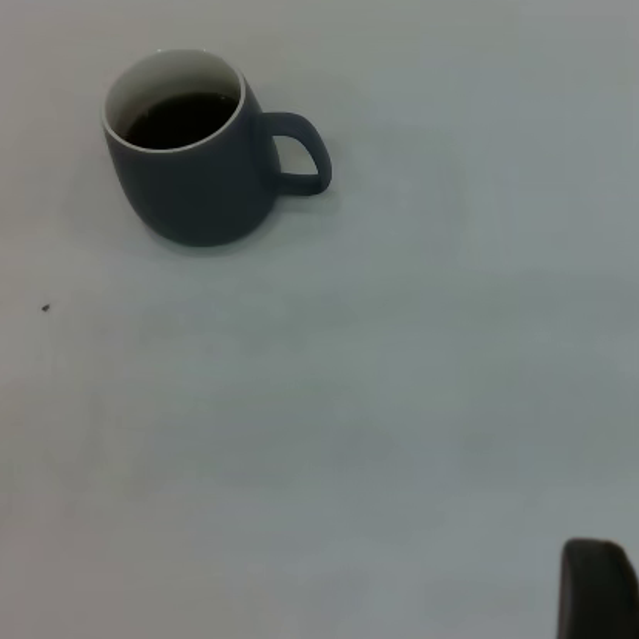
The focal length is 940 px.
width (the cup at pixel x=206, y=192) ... 9.3 centimeters.
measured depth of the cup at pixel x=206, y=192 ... 55.2 centimeters.
